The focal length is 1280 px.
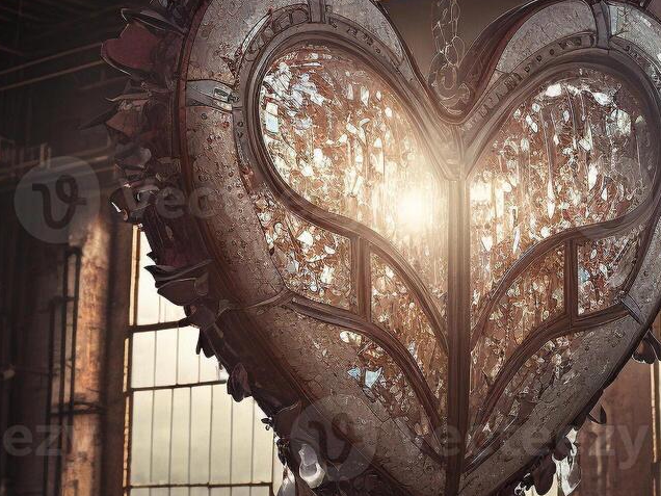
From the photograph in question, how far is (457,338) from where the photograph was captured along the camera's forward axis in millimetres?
2307

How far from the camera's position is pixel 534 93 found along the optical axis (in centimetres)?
251

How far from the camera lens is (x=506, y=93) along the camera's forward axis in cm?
247

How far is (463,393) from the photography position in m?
2.30

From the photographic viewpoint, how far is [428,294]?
2.29 meters

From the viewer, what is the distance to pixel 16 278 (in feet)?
53.2

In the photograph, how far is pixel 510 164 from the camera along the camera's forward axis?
2470 mm

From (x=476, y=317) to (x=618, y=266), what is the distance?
0.39 metres

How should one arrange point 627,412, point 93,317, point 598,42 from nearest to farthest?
1. point 598,42
2. point 627,412
3. point 93,317

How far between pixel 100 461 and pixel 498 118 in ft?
44.4

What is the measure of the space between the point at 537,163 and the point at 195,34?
77cm

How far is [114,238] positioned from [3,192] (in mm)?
1732

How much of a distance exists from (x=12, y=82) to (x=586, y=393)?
13426mm

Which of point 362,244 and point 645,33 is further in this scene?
point 645,33

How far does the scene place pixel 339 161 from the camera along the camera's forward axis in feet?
7.31

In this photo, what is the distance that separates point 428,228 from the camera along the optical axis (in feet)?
7.64

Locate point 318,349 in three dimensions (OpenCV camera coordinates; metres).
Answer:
(-0.02, 0.17, 2.14)

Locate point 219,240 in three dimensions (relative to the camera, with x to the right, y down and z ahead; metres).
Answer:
(-0.18, -0.01, 2.07)

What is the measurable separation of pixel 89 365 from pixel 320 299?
538 inches

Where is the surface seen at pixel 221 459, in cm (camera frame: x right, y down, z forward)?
(-120, 234, 1433)

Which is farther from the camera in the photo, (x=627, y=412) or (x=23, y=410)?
(x=23, y=410)

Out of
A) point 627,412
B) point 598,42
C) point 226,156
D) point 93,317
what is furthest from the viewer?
point 93,317

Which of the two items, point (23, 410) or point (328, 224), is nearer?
point (328, 224)
